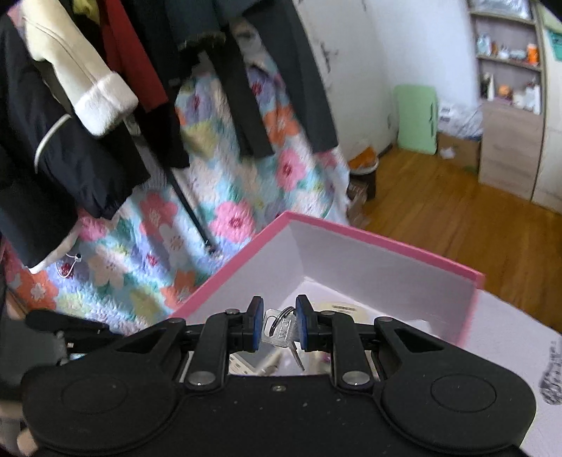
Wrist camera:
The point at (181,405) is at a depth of 4.7 centimeters.
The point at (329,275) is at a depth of 31.2 centimeters.
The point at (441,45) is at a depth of 123.1 centimeters.
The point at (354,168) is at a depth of 148.3 centimeters.
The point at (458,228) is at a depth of 125.8 centimeters.
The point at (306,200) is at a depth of 110.2 centimeters.
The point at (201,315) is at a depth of 23.9 centimeters.
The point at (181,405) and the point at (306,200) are 108.7 centimeters apart.
